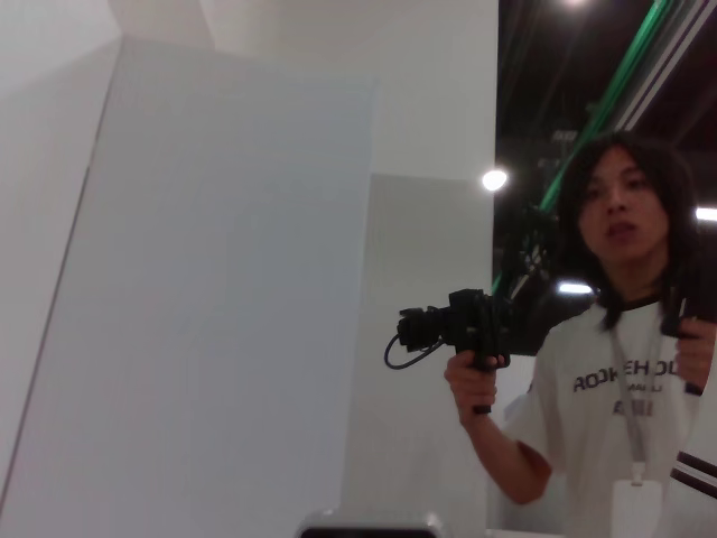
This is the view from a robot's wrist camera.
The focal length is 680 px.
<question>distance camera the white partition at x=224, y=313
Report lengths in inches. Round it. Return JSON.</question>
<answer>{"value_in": 35}</answer>
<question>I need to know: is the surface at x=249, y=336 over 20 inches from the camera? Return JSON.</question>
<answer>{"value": true}</answer>
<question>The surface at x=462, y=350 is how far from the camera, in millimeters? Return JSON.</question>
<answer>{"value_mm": 934}</answer>
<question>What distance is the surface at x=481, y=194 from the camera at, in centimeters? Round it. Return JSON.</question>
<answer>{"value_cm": 207}</answer>
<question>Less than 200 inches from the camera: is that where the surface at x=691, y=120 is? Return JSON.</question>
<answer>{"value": true}</answer>
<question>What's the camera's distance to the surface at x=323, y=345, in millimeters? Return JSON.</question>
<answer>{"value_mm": 879}</answer>
